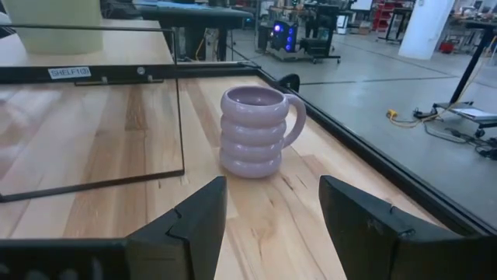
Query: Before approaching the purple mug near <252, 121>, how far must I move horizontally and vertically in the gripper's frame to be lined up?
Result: left: 0.3 in, down: 1.1 in
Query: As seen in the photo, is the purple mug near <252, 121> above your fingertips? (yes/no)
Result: yes
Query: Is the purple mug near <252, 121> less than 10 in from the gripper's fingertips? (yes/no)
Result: yes
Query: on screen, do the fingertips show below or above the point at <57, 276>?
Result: above
